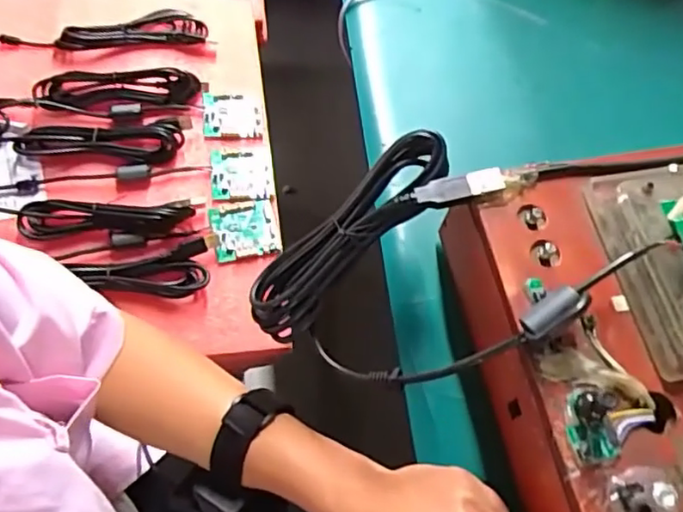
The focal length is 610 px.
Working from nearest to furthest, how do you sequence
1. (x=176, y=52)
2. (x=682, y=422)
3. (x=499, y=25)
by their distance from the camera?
(x=682, y=422), (x=499, y=25), (x=176, y=52)

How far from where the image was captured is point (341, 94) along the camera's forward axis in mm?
1346

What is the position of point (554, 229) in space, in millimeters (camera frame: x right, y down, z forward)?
(116, -14, 333)

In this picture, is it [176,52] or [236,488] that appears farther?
[176,52]

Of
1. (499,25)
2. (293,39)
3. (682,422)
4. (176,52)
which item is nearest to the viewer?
(682,422)

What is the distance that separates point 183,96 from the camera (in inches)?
24.79

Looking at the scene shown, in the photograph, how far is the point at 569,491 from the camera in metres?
0.277

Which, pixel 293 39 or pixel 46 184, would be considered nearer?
pixel 46 184

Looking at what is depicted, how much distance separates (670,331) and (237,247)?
1.237 ft

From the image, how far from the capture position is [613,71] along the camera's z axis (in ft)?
1.640

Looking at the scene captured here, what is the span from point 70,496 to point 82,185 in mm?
360

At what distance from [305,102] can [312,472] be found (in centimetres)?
112.7

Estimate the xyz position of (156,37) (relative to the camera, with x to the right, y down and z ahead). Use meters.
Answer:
(-0.201, -0.237, 0.663)

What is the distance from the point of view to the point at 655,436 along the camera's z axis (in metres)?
0.288

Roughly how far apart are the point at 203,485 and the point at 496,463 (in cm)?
17.8

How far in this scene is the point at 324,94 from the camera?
1.353 meters

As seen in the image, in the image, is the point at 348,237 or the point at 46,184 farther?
the point at 46,184

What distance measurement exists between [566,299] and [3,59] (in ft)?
1.998

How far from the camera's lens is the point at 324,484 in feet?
1.107

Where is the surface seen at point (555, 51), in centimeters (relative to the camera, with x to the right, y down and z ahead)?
(17.6, -16.9, 50.5)

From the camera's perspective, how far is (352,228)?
33.9 cm

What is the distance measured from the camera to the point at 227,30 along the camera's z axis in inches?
27.75

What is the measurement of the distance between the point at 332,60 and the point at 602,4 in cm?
91.6
